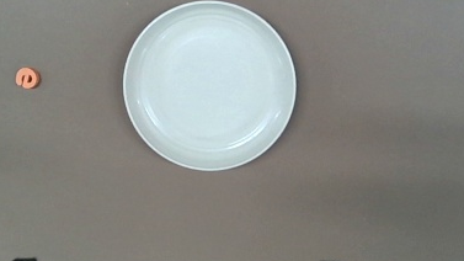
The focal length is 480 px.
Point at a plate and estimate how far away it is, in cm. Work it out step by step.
Position in the image: (209, 78)
Edge pixels: (123, 86), (294, 86)
Size in the image = 294 − 123 = 171 px
Actual size ≈ 19.8 cm
Distance = focal length × actual size ÷ size in the image = 480 × 19.8 ÷ 171 = 55.6 cm
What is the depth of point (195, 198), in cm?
60.1
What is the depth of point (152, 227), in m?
0.613
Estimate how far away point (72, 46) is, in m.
0.572
